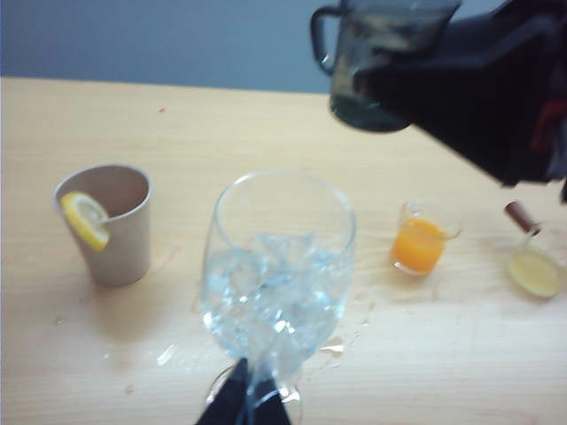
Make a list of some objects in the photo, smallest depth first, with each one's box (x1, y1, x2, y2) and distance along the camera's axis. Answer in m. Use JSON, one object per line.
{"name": "lemon slice", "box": [60, 191, 110, 251], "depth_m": 0.293}
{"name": "beige cup", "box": [54, 164, 151, 287], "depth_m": 0.371}

